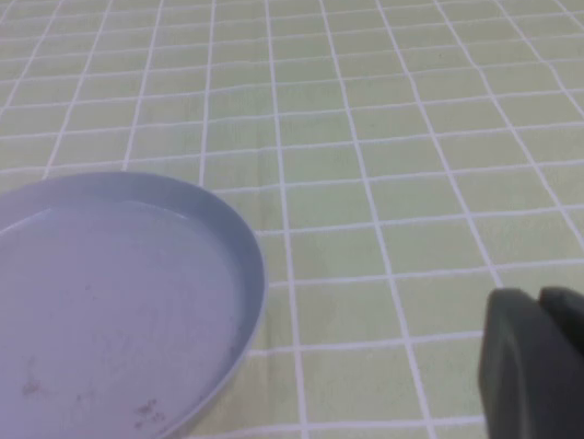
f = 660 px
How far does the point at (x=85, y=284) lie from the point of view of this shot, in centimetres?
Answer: 34.1 centimetres
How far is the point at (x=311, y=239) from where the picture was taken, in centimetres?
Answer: 36.8 centimetres
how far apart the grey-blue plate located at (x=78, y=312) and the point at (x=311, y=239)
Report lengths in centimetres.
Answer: 12.8 centimetres
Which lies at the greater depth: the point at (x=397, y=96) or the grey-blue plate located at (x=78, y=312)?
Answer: the point at (x=397, y=96)
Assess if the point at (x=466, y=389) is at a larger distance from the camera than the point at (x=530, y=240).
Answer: no
